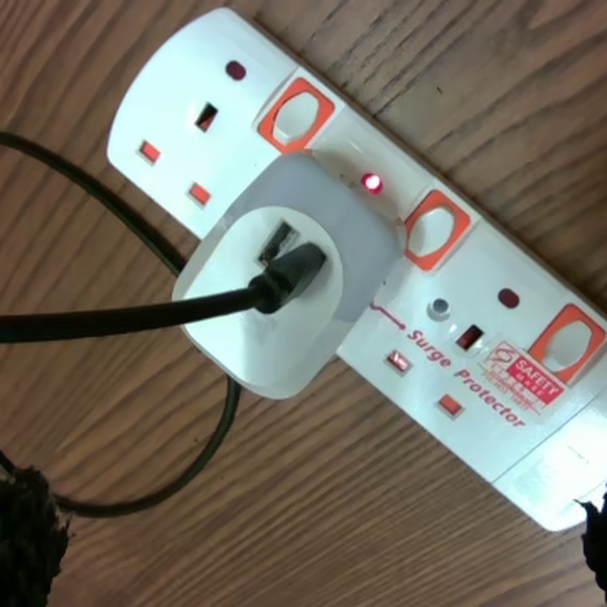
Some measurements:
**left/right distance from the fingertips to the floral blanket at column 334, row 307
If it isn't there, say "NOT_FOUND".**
NOT_FOUND

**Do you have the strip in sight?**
Yep

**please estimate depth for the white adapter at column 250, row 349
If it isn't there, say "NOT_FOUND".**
About 15.5 centimeters

